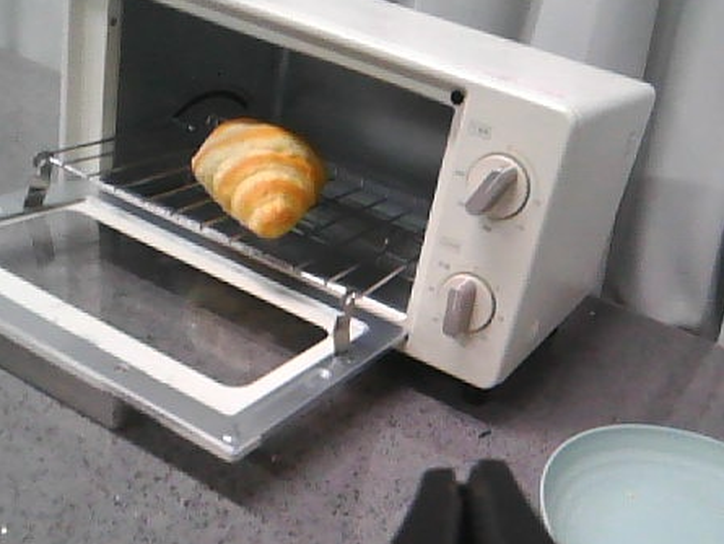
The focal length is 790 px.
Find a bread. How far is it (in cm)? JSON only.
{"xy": [262, 173], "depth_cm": 50.3}
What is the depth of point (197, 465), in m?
0.402
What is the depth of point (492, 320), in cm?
46.9
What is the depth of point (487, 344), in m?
0.476
